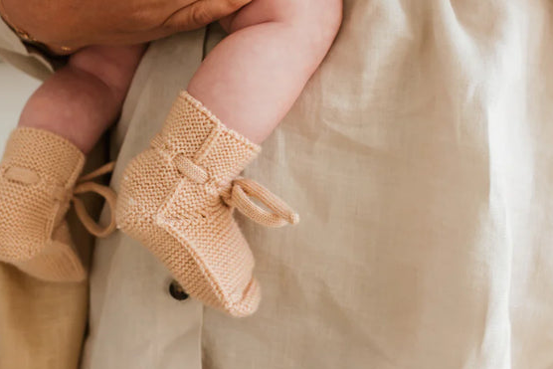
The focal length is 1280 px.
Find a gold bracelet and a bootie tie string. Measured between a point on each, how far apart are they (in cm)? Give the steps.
Gold bracelet: at (20, 30), depth ≈ 76.3 cm
Bootie tie string: at (255, 211), depth ≈ 63.1 cm
Gap in the image plane ≈ 17.1 cm
Depth gap = 76.3 - 63.1 = 13.2 cm
Distance = sqrt(gap in the image plane^2 + depth gap^2) = sqrt(17.1^2 + 13.2^2) = 21.6 cm
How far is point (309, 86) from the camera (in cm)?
65.7
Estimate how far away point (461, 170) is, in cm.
61.8
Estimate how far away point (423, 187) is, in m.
0.631
